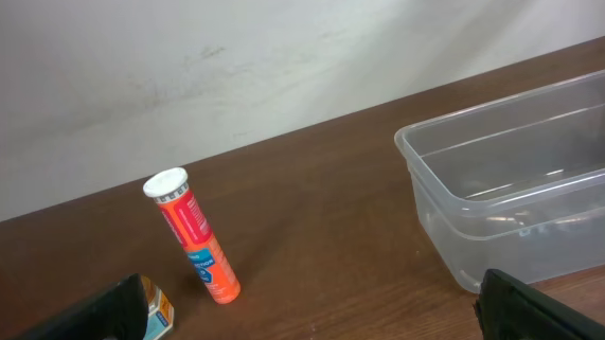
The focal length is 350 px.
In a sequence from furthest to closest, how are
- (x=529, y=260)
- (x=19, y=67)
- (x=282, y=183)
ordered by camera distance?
1. (x=19, y=67)
2. (x=282, y=183)
3. (x=529, y=260)

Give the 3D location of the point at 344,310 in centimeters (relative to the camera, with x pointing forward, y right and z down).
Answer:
(28.4, 3.5, 11.7)

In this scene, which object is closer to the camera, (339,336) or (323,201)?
(339,336)

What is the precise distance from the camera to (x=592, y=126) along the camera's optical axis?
0.325 meters

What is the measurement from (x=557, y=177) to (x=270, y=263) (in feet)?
1.016

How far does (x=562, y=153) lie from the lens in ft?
1.102

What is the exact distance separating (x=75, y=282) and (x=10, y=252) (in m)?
0.200

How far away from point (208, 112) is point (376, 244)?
396 millimetres

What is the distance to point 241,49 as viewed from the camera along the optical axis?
0.562m

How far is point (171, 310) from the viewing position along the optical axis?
0.321m

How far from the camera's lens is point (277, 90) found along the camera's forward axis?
23.66 inches

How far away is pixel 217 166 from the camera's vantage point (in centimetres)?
59.2

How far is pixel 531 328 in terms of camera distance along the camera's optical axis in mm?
71

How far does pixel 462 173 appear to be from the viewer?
1.093ft

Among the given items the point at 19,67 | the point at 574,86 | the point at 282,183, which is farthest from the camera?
the point at 19,67

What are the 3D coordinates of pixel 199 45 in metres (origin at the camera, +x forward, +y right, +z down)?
(0.551, -0.163, -0.199)

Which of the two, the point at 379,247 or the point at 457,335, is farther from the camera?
the point at 379,247

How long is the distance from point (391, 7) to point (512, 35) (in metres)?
0.241

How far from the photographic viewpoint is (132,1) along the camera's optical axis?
1.679 ft

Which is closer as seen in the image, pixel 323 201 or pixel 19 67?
pixel 323 201

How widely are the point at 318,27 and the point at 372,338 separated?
473mm

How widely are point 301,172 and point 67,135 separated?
1.347 feet

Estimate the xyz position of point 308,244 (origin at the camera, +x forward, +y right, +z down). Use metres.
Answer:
(0.366, 0.007, 0.079)
